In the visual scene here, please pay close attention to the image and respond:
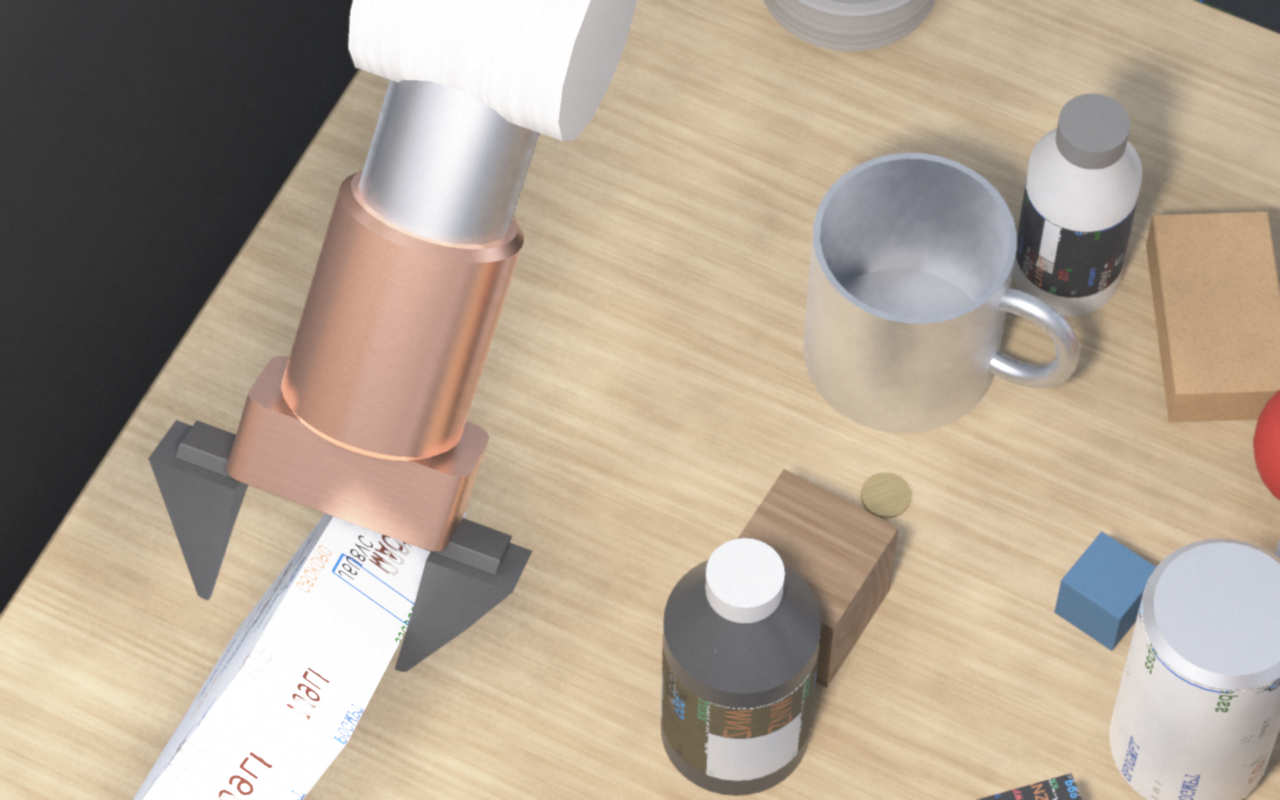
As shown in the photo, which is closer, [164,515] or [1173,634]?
[1173,634]

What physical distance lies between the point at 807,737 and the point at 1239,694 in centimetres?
19.2

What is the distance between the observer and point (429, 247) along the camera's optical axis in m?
1.19

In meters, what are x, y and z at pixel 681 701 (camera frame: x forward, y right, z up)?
(1.539, 0.016, -0.120)

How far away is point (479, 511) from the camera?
1.66 m

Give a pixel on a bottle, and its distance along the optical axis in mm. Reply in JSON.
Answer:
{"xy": [1078, 207], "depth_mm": 1639}

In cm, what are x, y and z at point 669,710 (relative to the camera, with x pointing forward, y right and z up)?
(156.1, 1.2, -12.5)

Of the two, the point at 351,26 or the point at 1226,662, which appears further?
the point at 1226,662

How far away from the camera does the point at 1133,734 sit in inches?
61.30

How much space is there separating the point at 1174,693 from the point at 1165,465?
190mm

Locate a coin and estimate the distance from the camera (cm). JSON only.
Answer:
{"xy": [886, 495], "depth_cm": 166.0}

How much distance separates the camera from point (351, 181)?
3.983 ft

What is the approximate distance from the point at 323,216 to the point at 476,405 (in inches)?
4.75

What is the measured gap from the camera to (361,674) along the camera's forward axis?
123.6cm

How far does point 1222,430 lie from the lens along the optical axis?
1.68 meters

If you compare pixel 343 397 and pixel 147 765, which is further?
pixel 147 765

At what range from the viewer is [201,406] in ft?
5.52

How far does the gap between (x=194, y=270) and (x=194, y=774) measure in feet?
2.88

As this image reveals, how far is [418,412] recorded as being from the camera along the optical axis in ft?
4.00
